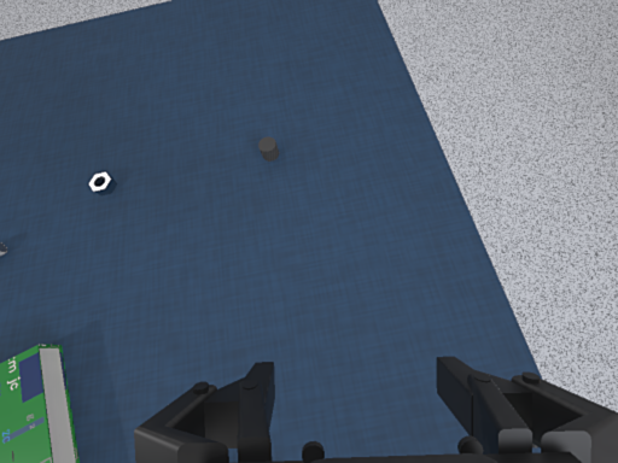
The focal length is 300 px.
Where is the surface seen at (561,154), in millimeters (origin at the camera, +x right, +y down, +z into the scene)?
(906, -275, 1070)

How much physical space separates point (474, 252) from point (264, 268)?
0.174 m

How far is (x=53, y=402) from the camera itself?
22.2 centimetres

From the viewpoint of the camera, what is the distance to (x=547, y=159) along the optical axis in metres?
1.068

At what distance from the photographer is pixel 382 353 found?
0.731ft

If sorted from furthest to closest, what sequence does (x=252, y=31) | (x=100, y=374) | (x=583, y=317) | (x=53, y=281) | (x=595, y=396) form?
(x=583, y=317) > (x=595, y=396) > (x=252, y=31) > (x=53, y=281) > (x=100, y=374)

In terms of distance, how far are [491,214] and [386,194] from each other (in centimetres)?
92.8

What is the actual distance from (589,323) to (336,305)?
1031 mm

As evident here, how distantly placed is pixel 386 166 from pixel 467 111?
1.133 metres

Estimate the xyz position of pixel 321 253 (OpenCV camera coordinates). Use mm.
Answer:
(11, 19, 256)

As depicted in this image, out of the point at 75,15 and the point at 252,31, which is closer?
the point at 252,31

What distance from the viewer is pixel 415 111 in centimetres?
30.1

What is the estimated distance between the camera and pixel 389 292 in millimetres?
239

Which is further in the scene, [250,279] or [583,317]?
[583,317]

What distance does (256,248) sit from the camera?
264mm

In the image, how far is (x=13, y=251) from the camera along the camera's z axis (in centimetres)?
28.8

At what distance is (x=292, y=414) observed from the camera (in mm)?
214
